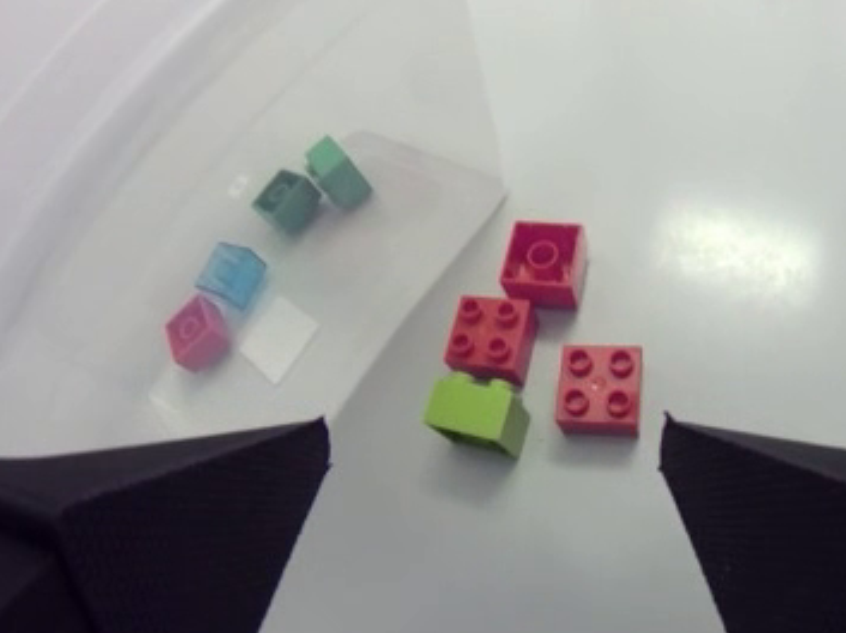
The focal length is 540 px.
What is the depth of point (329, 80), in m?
0.156
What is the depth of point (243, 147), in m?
0.143
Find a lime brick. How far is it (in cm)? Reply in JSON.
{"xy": [475, 408], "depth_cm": 19.8}
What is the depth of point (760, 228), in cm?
23.2
